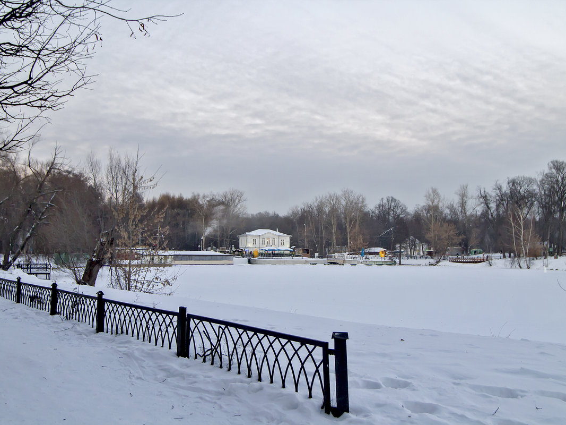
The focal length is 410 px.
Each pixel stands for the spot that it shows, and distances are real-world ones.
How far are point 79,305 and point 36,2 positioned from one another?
5974 millimetres

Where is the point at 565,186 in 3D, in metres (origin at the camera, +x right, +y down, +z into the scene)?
(38.49, -3.59, 56.55)

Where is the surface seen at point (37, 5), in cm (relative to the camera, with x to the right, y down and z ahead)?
(-249, -210, 412)

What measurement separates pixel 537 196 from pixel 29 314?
67857 mm

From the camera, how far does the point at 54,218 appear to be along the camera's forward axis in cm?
2717

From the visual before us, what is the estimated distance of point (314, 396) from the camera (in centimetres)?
408

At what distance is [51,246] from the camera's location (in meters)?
24.9

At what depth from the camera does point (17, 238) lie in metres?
32.2

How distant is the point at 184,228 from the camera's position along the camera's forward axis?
71845mm

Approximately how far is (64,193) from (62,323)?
79.8 feet

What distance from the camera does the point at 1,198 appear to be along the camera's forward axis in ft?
97.9

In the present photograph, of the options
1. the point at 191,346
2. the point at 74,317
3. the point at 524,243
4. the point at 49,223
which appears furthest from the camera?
the point at 524,243

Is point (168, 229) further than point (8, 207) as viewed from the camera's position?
No

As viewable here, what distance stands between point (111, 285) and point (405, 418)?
15.9 metres

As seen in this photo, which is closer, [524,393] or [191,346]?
[524,393]

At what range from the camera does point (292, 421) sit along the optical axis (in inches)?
140

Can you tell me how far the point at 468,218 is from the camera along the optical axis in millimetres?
77338

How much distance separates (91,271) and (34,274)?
711cm

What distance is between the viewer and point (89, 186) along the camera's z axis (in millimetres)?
26667

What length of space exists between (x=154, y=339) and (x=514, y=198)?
2679 inches

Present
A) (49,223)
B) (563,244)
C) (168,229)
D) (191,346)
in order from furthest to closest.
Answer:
1. (563,244)
2. (49,223)
3. (168,229)
4. (191,346)

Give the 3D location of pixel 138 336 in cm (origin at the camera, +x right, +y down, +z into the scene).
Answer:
(-230, 196, 646)

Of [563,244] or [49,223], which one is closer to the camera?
[49,223]
